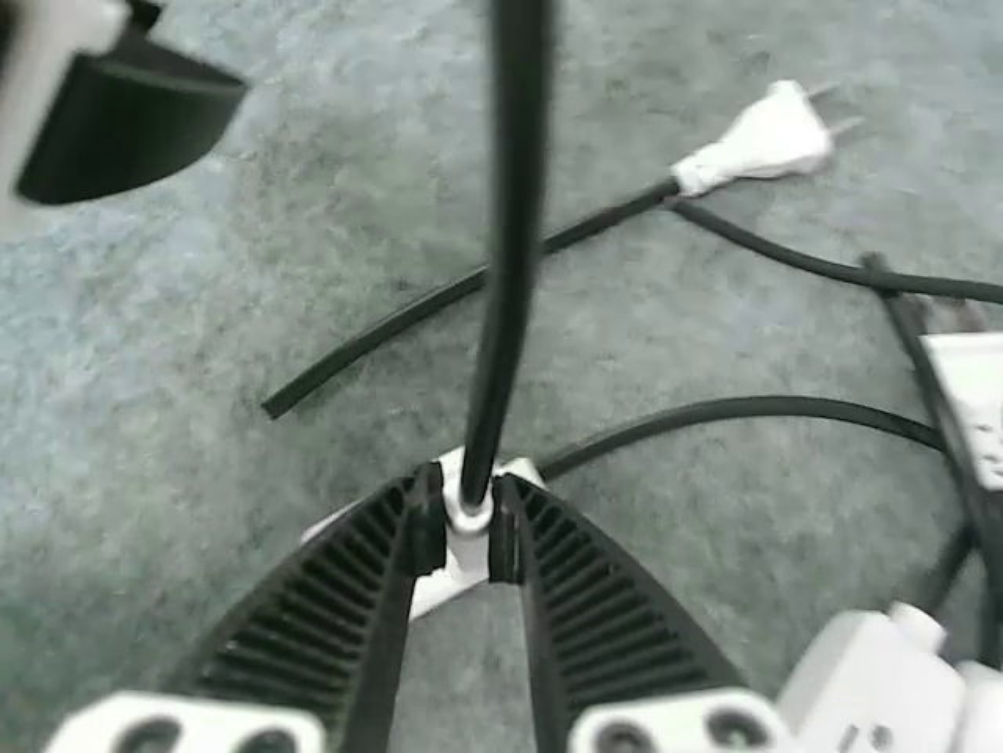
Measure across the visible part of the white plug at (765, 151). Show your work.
Actual span ≈ 2.0 cm
Edges: (738, 118), (785, 175)
Span in pixels = √((785 - 738)² + (175 - 118)²) = 74 px
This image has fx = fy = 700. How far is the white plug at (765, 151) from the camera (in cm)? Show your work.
Depth = focal length · actual span / span in pixels = 700 · 2.0 / 74 = 18.9 cm
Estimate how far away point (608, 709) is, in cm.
7.8
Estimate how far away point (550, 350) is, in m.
0.19
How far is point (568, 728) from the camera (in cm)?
7.8
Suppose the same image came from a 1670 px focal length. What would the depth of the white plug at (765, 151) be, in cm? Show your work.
Depth = focal length · actual span / span in pixels = 1670 · 2.0 / 74 = 45.1 cm
